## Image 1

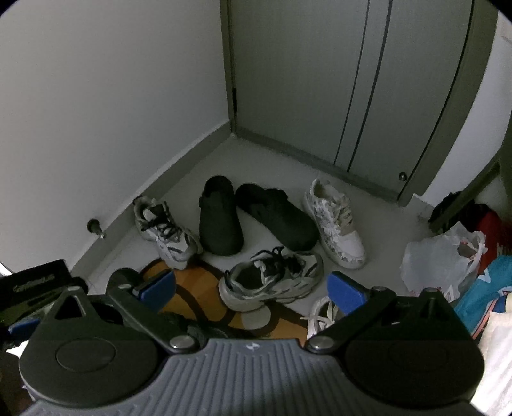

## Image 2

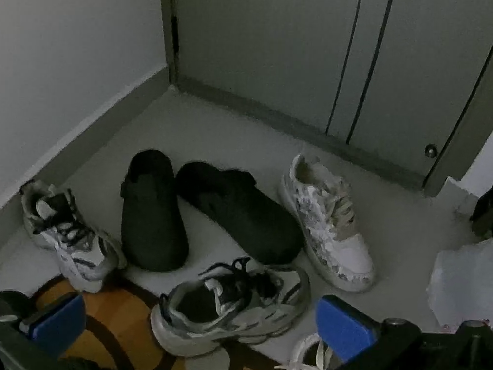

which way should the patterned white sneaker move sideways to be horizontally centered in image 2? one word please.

right

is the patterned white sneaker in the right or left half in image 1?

left

